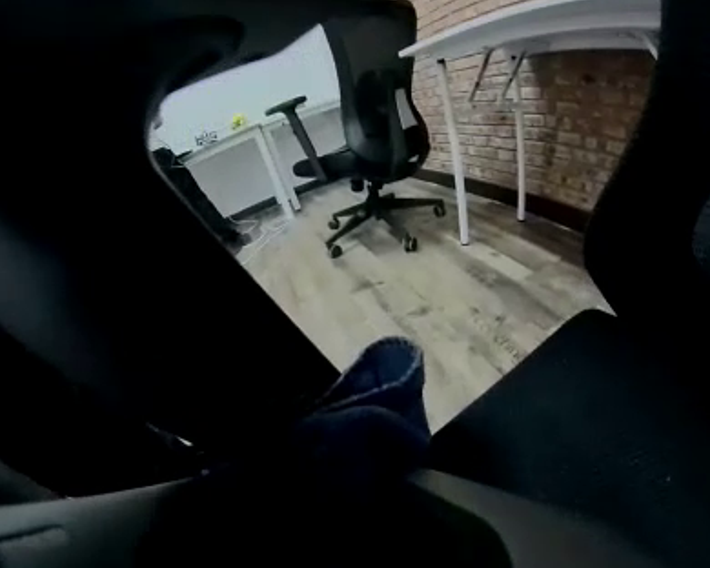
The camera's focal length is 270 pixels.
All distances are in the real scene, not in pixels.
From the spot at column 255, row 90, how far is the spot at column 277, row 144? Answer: 0.54 m.
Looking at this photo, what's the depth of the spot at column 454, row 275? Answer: 0.98 m.
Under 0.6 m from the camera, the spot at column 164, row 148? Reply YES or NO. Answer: NO.
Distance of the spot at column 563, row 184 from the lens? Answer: 1.01 m.
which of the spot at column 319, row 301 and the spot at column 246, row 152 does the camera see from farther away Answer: The spot at column 246, row 152.
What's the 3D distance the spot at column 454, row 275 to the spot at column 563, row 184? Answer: 0.65 m.
